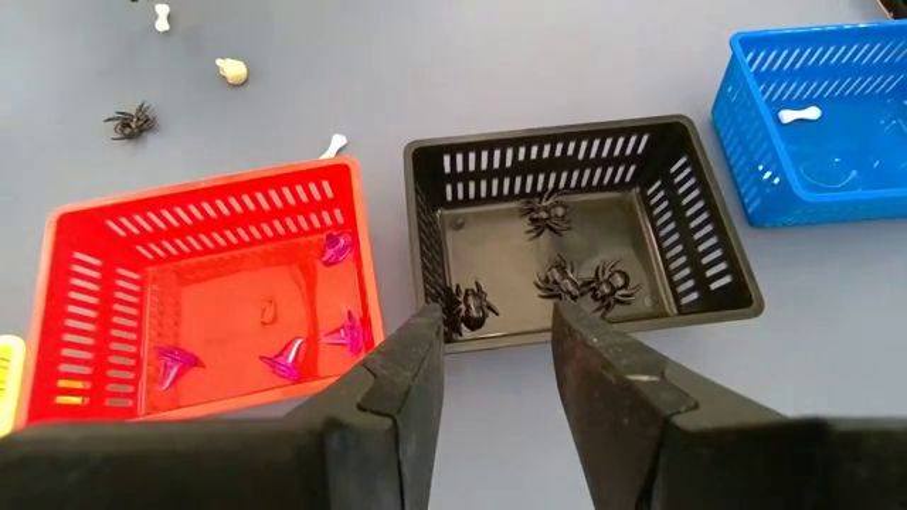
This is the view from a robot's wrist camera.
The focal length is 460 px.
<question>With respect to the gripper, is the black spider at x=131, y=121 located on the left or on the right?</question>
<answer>The lateral correction needed for the black spider at x=131, y=121 is to the left.</answer>
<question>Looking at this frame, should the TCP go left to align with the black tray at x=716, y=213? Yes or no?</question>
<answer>no</answer>
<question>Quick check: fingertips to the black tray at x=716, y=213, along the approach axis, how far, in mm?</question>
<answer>The approach depth from the fingertips to the black tray at x=716, y=213 is about 124 mm.</answer>
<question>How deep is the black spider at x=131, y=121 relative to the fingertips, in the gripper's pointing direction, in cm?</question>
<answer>Measured along the approach axis, the fingertips are short of the black spider at x=131, y=121 by 22.8 cm.</answer>
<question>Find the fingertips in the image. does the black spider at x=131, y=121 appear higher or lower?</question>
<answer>In the image, the black spider at x=131, y=121 appears higher than the fingertips.</answer>
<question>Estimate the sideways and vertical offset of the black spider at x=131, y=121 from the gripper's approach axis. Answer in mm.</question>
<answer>Aligning the claw with the black spider at x=131, y=121 in the gripper's own frame takes 230 mm to the left and 33 mm up.</answer>
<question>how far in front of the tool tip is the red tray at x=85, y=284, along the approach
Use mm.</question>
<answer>The fingertips would draw level with the red tray at x=85, y=284 after a forward move of 113 mm.</answer>
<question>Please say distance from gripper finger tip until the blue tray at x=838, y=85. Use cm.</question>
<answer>Straight-line range from the fingertips to the blue tray at x=838, y=85: 33.3 cm.</answer>
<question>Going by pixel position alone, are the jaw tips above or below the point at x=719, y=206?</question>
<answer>In the image, the jaw tips are below the point at x=719, y=206.</answer>
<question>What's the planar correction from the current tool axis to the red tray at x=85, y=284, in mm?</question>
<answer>Aligning the claw with the red tray at x=85, y=284 in the gripper frame takes 194 mm to the left and 38 mm down.</answer>
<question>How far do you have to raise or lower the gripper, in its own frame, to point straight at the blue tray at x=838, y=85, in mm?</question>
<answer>The TCP, moving up or down in gripper coordinates to center on the blue tray at x=838, y=85, needs to go 56 mm up.</answer>
